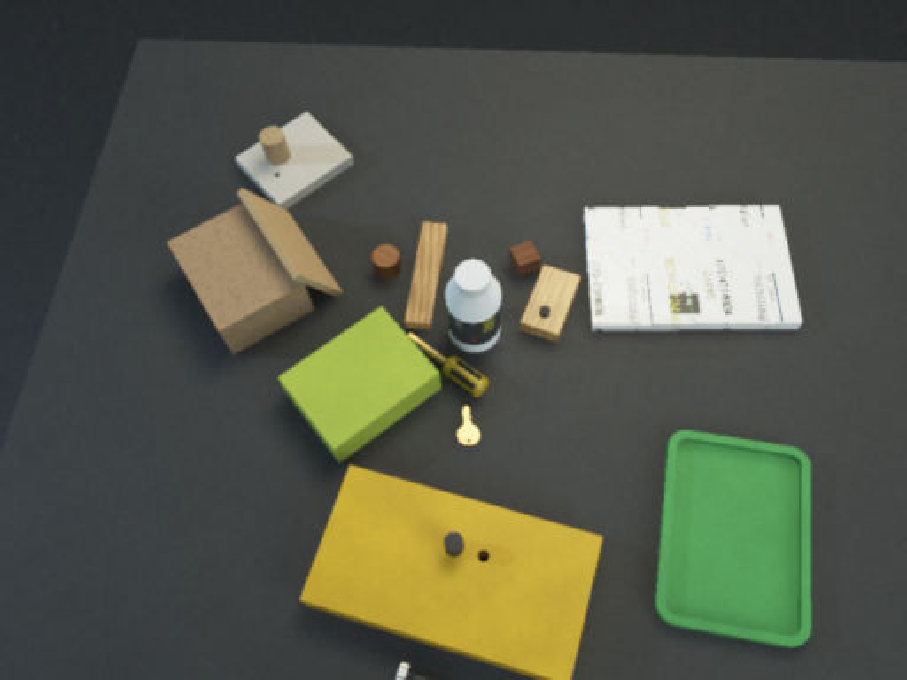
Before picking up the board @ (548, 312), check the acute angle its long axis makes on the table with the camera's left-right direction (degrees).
~68°.

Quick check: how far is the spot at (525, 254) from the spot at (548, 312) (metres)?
~0.067 metres.

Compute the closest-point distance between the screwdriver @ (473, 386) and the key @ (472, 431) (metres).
~0.010 metres.

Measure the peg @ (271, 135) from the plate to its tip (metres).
~0.033 metres.

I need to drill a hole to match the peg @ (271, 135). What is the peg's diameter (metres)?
~0.025 metres.

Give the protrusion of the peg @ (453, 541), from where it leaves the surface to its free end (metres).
~0.019 metres.

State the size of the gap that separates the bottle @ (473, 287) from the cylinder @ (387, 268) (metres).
~0.072 metres.

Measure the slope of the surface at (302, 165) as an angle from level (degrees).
~0°.

